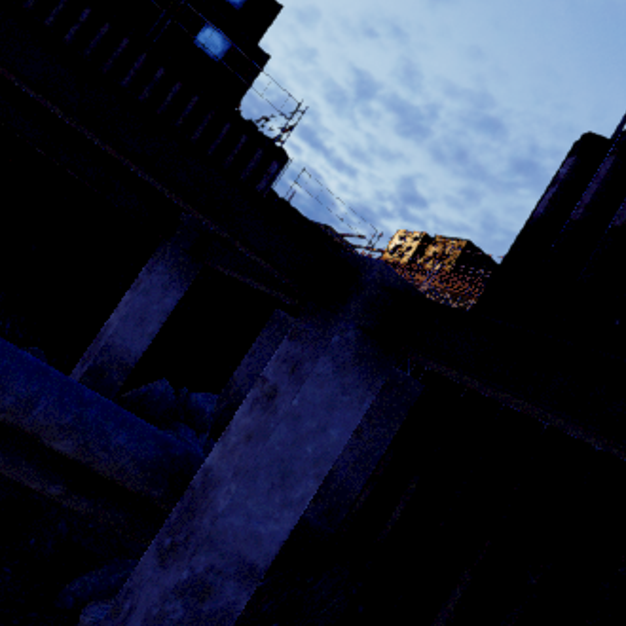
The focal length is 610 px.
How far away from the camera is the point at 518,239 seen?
7.53 metres

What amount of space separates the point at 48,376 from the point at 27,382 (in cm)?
23

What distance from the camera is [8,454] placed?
6.22 meters

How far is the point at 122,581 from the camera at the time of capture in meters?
6.84

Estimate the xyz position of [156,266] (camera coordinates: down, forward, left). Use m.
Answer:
(-0.73, 8.98, 2.42)

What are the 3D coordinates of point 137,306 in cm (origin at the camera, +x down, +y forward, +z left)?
(-12, 895, 269)

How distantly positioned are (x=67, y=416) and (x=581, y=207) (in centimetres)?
587

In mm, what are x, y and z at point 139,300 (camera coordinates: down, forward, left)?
(-204, 8947, 2661)

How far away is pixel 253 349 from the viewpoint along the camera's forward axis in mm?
16112

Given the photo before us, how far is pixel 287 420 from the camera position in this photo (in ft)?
15.4

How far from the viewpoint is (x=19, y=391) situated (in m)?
5.57

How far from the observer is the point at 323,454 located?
4897 millimetres

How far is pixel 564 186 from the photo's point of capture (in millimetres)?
7513

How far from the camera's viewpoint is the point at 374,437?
11563mm
